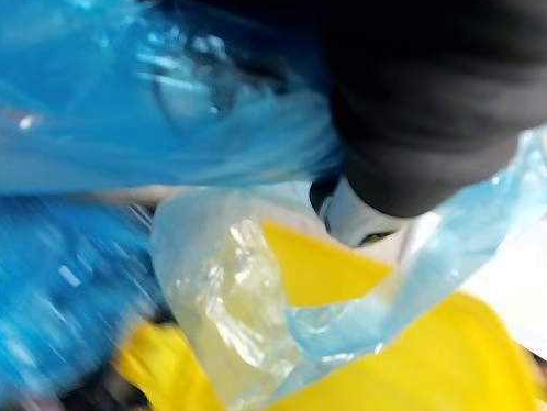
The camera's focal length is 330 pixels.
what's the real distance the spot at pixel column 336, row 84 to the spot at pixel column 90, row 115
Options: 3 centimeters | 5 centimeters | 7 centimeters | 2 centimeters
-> 7 centimeters
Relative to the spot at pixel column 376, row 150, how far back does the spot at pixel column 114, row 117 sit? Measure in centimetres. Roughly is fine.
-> 4 centimeters
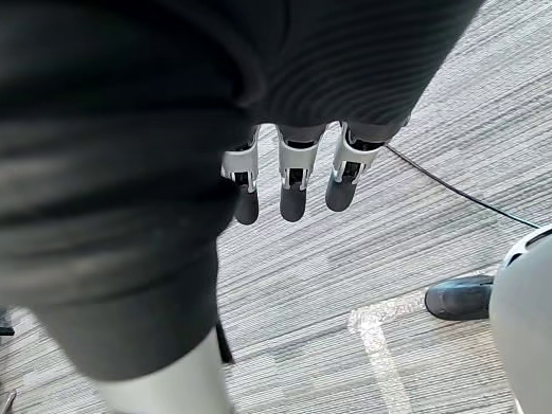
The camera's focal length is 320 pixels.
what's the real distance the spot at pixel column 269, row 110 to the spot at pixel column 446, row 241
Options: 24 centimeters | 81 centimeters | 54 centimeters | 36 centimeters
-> 54 centimeters
